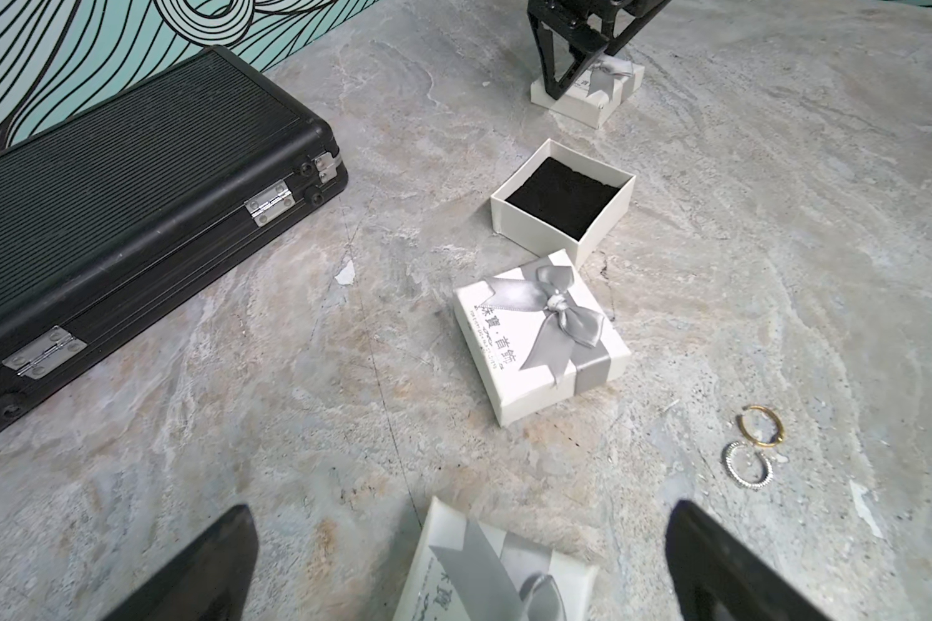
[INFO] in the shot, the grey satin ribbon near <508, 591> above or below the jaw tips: below
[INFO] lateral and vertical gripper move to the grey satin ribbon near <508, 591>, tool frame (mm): right by 18 and down by 89
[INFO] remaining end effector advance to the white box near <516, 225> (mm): 221
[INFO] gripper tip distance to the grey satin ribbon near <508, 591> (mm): 96
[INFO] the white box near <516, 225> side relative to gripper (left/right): right
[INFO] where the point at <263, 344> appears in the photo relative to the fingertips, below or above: above
